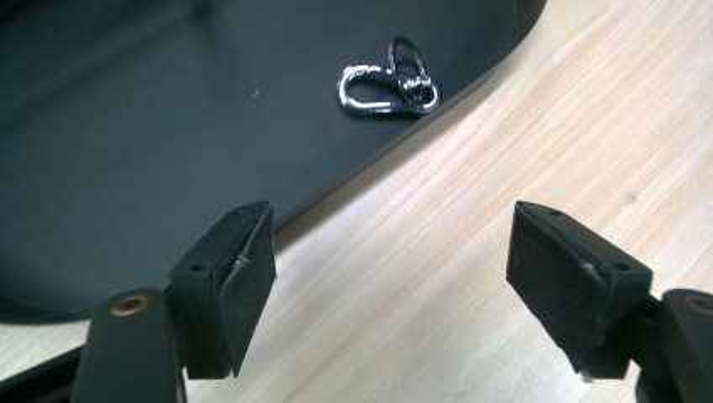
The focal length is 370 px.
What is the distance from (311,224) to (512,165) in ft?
0.33

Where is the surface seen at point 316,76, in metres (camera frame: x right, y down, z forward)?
(-0.019, -0.059, 0.173)

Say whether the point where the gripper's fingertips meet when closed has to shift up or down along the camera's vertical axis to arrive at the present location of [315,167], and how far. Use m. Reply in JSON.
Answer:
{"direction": "up", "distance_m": 0.023}

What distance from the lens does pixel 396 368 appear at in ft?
0.49

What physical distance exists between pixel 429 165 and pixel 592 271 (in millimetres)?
106

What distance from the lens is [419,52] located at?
0.18 metres

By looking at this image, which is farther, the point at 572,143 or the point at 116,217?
the point at 572,143

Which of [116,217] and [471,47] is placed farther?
[471,47]

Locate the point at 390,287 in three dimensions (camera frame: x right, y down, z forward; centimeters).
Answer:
(1.5, 3.7, 15.6)

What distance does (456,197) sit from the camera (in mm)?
169

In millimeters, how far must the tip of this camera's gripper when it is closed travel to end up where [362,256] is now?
47

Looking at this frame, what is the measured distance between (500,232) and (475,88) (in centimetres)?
7.1

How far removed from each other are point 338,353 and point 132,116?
0.443ft

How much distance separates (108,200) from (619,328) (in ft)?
0.57

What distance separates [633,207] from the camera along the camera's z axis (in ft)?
0.59

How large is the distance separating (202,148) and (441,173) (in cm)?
10.8

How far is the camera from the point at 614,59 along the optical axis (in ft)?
0.65

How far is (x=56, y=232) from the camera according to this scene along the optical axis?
0.477 feet

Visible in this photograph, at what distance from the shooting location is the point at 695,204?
0.18 metres

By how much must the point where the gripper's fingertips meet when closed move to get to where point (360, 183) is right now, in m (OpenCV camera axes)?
(-0.008, -0.015, 0.050)

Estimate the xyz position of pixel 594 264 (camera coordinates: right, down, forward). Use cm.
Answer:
(4.5, 1.2, 6.9)

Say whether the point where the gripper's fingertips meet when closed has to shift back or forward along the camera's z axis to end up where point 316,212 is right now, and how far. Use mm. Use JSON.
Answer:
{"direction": "forward", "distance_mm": 45}

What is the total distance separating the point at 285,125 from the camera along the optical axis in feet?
0.54

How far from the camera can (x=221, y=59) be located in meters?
0.17

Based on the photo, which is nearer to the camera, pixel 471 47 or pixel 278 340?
pixel 278 340
